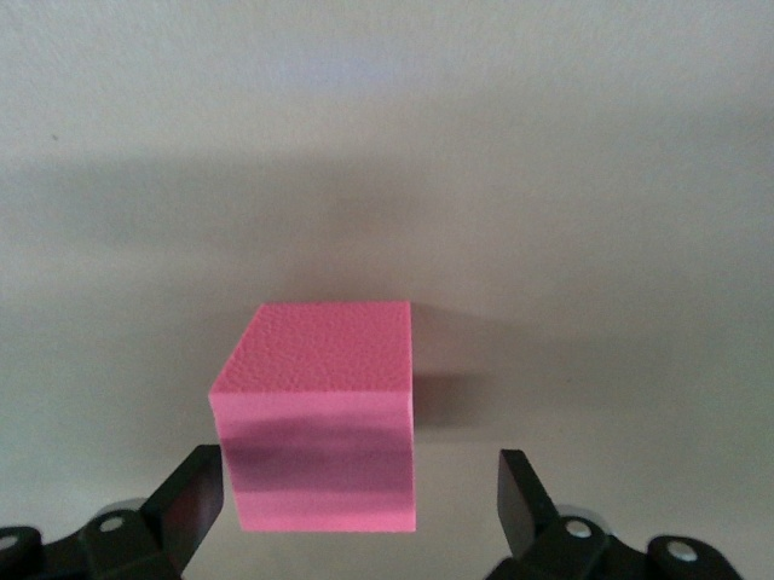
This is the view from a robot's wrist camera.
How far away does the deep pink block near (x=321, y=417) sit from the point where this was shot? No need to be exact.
roughly 0.13 m
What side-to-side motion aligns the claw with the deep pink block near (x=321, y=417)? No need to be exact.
left: 0.01 m
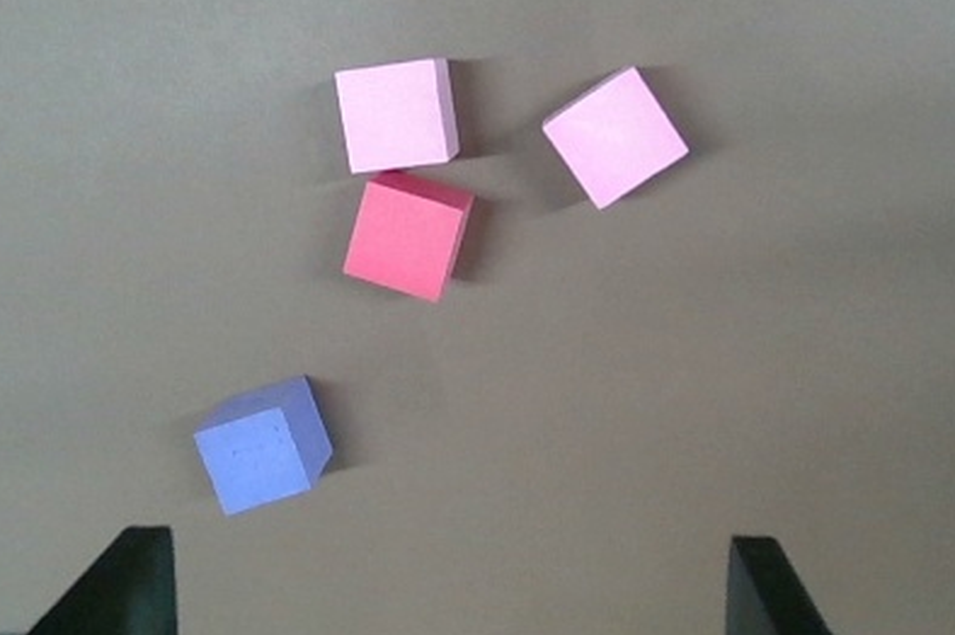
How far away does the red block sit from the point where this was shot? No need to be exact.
roughly 0.56 m
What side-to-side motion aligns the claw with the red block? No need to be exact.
left: 0.05 m
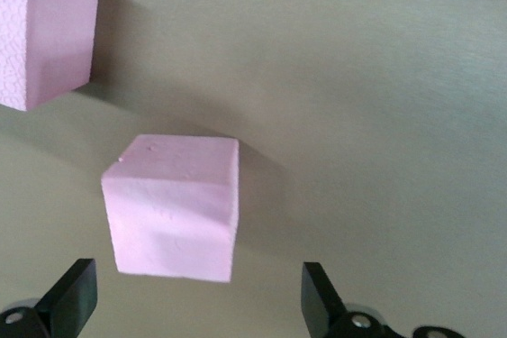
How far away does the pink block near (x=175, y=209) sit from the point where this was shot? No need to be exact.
roughly 0.17 m
